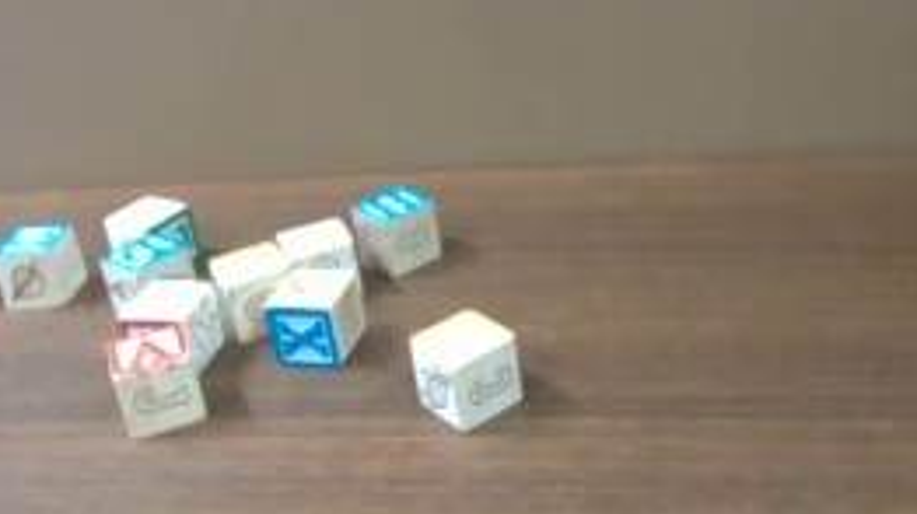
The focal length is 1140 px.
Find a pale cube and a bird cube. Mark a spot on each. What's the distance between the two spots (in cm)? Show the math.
Pale cube: at (152, 358), depth ~ 43.6 cm
Bird cube: at (316, 309), depth ~ 46.4 cm
Offset in the image plane ~ 6.0 cm
Depth offset = 46.4 - 43.6 = 2.8 cm
Distance = sqrt(offset in the image plane**2 + depth offset**2) = sqrt(6.0**2 + 2.8**2) = 6.6 cm
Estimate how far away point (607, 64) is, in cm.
62.0
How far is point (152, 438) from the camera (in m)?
0.44
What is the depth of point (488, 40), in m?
0.62
